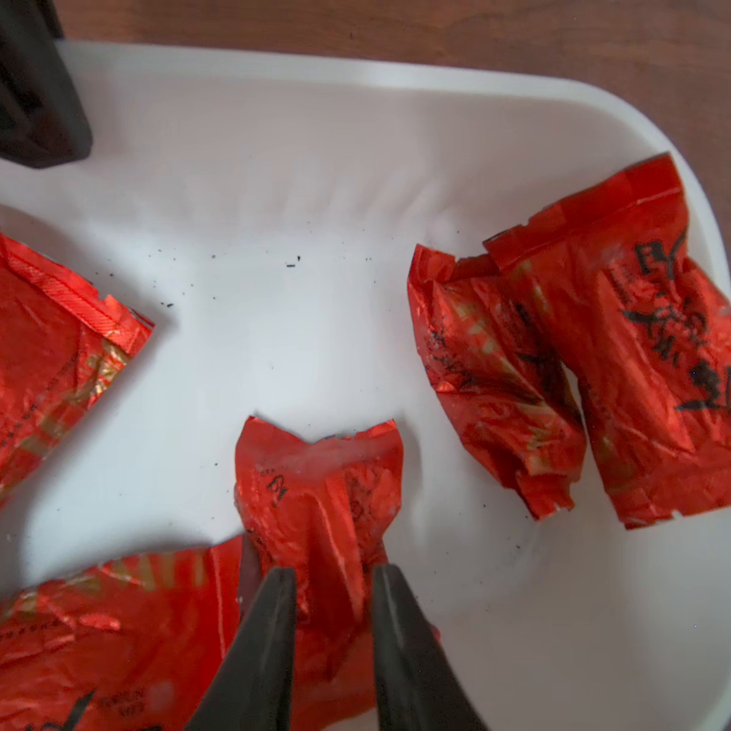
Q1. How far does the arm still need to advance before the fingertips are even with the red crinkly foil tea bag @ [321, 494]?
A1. The red crinkly foil tea bag @ [321, 494]: 1.3 centimetres.

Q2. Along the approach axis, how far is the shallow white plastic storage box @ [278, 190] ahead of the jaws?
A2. 7.1 centimetres in the pointing direction.

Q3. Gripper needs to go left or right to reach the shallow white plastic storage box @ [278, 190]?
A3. My answer: left.

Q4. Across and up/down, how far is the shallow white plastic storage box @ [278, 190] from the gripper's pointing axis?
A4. To line the gripper up with the shallow white plastic storage box @ [278, 190] in its own frame, it should move 2.0 centimetres to the left and 7.5 centimetres up.

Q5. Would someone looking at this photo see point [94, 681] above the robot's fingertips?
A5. No.

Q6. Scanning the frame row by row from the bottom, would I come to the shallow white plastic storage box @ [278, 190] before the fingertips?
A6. No.

